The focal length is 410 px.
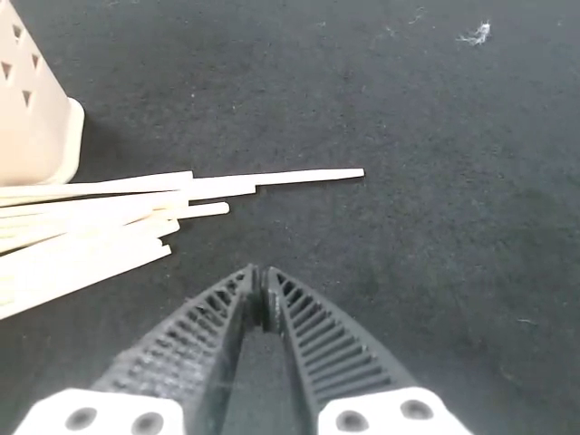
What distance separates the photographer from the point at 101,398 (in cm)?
7.9

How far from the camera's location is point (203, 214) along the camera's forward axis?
0.203 m

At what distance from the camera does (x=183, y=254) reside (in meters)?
0.195

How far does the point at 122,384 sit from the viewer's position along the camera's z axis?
0.085 meters

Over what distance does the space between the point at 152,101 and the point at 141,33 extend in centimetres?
6.2

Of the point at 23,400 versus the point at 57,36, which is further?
the point at 57,36

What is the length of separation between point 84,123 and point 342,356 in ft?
0.682

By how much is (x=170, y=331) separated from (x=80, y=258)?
0.113 m

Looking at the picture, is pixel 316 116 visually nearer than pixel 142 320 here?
No

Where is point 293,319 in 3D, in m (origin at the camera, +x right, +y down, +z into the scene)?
(0.002, 0.029, 0.111)

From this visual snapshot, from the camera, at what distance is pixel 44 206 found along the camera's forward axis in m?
0.206

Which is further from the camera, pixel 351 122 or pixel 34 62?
pixel 351 122

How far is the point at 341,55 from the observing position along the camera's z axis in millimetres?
253

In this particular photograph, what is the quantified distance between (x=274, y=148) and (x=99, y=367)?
13.2 cm

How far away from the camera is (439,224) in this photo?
198 mm

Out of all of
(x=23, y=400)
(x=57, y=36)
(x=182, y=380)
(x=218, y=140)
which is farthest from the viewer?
(x=57, y=36)

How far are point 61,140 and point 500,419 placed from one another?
0.237 meters

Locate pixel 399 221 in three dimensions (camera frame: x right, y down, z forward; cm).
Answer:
(5.5, 0.5, 19.9)

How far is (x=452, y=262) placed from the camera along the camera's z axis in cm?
18.8

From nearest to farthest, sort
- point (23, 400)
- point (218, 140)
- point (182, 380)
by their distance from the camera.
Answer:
1. point (182, 380)
2. point (23, 400)
3. point (218, 140)

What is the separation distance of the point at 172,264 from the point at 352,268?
3.29 inches

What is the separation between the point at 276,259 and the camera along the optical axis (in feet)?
0.630

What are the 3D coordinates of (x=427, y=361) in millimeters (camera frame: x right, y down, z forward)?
(58, 61, 169)
